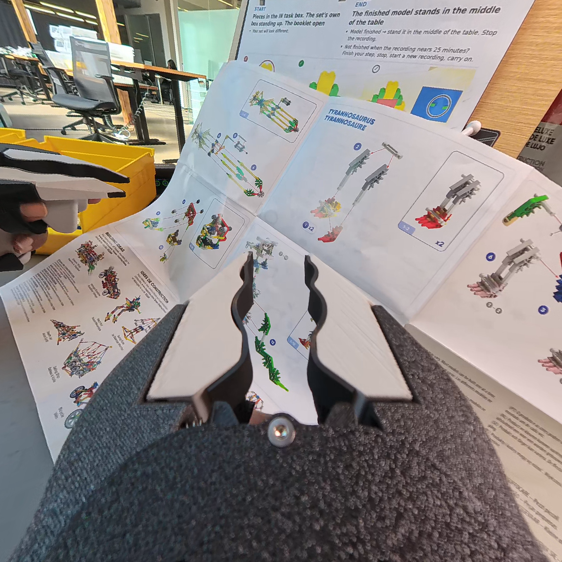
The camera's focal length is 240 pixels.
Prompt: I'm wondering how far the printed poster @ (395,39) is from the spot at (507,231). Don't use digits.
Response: Nineteen centimetres.

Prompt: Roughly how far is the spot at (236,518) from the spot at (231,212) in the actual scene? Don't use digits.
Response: Twenty-seven centimetres.

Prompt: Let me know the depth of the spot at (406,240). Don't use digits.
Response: Nineteen centimetres.

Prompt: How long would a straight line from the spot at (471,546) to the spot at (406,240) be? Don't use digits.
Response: Nineteen centimetres.

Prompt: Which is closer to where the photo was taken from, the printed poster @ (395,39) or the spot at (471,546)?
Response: The spot at (471,546).

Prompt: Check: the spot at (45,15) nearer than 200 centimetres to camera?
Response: No.

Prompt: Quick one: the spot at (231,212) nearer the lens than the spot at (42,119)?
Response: Yes.

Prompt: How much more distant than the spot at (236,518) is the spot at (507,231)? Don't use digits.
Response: Fourteen centimetres.

